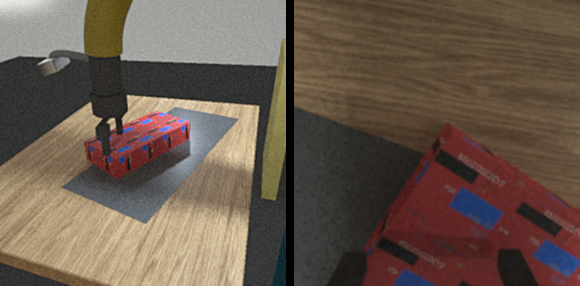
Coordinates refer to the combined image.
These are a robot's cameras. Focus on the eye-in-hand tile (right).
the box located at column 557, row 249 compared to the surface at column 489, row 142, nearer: the box located at column 557, row 249
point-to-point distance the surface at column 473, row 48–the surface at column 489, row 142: 65 mm
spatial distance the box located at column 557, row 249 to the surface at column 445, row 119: 114 mm
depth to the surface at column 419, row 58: 205 mm
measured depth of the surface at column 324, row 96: 207 mm
